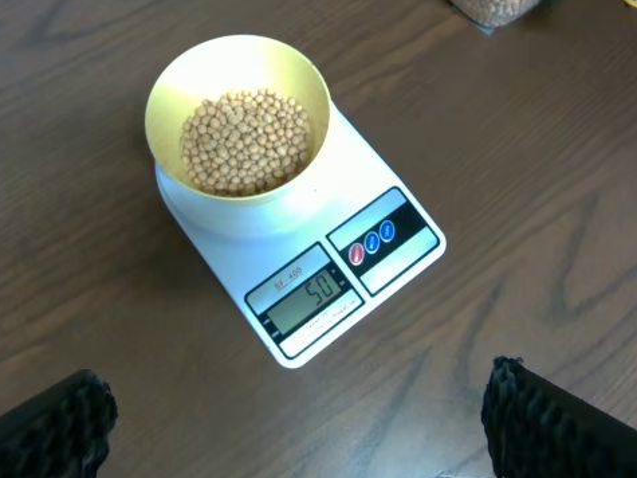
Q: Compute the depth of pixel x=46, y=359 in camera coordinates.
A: 30.4 cm
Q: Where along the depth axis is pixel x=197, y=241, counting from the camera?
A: 31.2 cm
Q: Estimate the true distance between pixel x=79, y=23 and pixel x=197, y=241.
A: 25.6 cm
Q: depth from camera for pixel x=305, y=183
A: 30.9 cm
